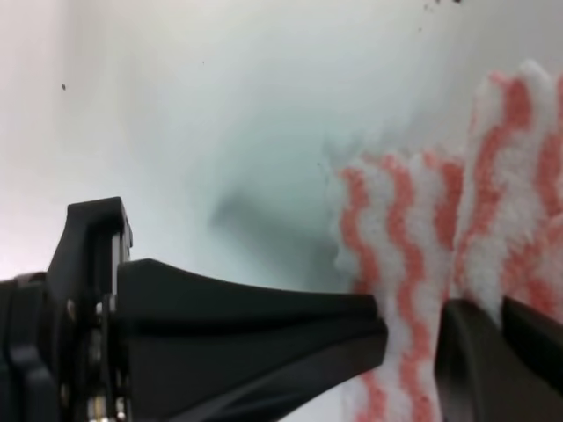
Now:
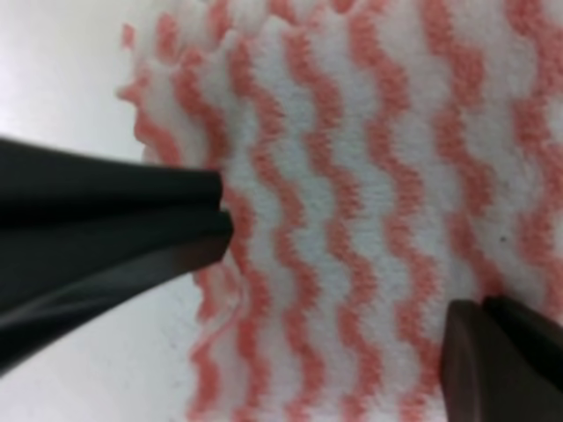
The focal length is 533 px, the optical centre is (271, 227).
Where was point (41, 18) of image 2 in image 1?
[217, 248]
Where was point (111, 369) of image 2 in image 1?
out of view
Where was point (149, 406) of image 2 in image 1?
out of view
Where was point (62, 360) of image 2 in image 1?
out of view
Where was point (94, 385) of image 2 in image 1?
out of view
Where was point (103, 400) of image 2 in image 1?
out of view
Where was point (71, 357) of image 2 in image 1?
out of view
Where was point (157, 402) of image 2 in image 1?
out of view
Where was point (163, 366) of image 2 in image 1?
out of view
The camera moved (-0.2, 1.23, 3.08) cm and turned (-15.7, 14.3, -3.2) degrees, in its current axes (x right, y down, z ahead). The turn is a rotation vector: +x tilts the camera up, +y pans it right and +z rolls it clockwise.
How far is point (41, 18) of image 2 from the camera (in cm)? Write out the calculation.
Same point in image 1: (217, 248)
Lens distortion: small
With the camera's turn undone = (217, 248) rotated by (15.7, -14.3, 3.2) degrees = (75, 88)
Disparity in y = 88 - 18 = 70 px
Pixels from centre = 88 - 227 = -139 px
Depth = (focal length * move down - pixels from centre * move ahead) / disparity = (533 * 1.23 - (-139) * 3.08) / 70 = (655.59 - (-428.12)) / 70 = 1083.71 / 70 = 15.5 cm
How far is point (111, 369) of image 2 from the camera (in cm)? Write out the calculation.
Same point in image 1: out of view, so can't triangulate
Depth: about 19.3 cm
